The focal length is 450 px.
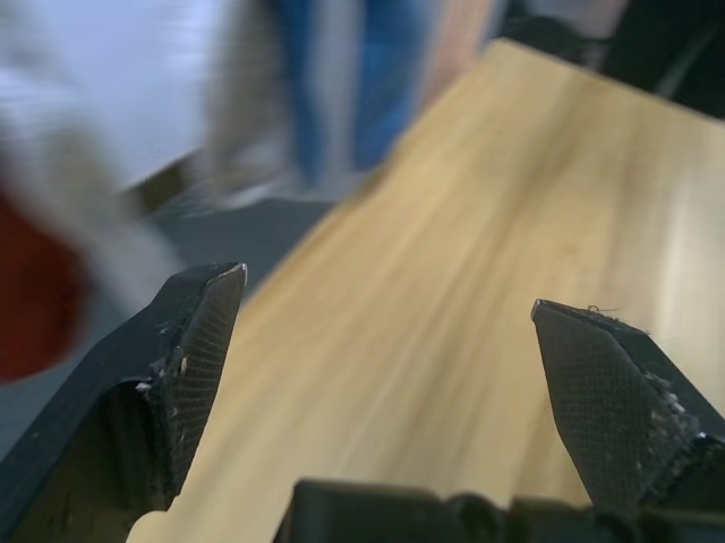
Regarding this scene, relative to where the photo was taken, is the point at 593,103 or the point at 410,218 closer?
the point at 410,218

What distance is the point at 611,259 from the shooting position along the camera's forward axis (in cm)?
32.1

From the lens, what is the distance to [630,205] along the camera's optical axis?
360mm

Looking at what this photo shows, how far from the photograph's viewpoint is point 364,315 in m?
0.264

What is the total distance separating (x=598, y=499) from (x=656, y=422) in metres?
0.021

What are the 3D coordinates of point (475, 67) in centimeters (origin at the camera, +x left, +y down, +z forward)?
(-11.5, -21.0, 45.5)

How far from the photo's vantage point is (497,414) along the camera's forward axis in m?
0.240

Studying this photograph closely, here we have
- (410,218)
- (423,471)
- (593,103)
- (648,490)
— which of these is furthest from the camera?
(593,103)

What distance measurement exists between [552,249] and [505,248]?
36 mm

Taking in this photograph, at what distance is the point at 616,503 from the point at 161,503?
7.3cm

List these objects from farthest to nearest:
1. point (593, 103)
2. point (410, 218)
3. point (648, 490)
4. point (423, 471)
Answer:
point (593, 103), point (410, 218), point (423, 471), point (648, 490)

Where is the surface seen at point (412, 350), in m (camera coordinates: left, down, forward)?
(-0.028, 0.046, 0.255)

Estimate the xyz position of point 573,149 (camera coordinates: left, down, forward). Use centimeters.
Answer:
(-18.7, -10.7, 39.1)

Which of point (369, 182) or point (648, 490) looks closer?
point (648, 490)

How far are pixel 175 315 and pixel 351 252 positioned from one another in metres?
0.222

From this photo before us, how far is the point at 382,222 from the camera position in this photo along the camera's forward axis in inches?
12.13

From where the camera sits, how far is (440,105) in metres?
0.408

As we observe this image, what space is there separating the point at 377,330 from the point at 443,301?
1.90 inches

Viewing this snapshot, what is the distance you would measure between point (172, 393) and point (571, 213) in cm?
34.4

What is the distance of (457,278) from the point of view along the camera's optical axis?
0.950 ft

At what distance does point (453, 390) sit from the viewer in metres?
0.244

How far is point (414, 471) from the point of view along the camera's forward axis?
0.711 ft

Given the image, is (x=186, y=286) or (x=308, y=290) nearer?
(x=186, y=286)
